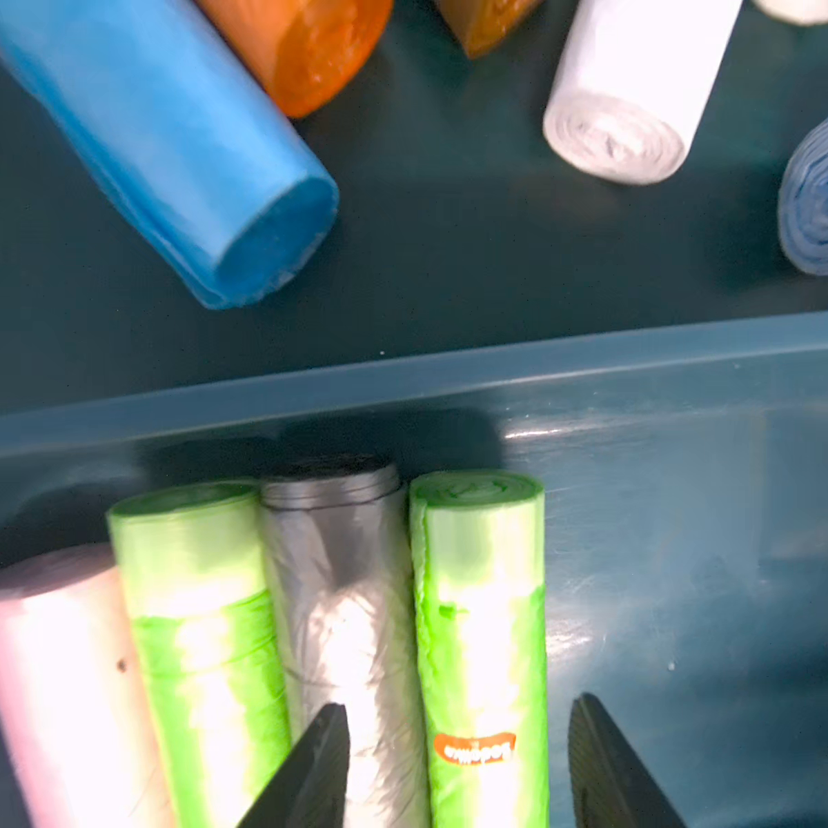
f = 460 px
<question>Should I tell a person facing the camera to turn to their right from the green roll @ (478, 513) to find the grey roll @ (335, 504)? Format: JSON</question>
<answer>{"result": "yes"}</answer>
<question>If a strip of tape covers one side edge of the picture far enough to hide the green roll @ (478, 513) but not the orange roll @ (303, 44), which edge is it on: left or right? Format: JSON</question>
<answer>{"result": "right"}</answer>
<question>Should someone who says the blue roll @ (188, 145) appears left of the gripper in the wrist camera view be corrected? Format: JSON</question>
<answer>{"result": "no"}</answer>
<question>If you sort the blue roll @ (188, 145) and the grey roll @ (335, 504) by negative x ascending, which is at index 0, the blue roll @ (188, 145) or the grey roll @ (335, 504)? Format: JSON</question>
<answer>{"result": "the grey roll"}</answer>
